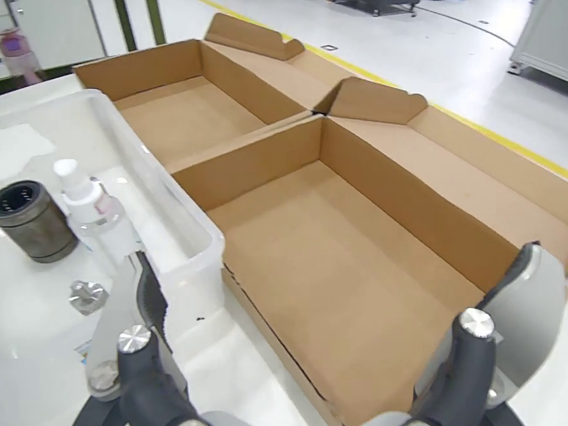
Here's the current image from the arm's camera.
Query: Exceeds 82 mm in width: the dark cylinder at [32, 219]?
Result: no
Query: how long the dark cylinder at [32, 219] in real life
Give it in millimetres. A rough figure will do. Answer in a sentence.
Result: It comes to about 85 mm.
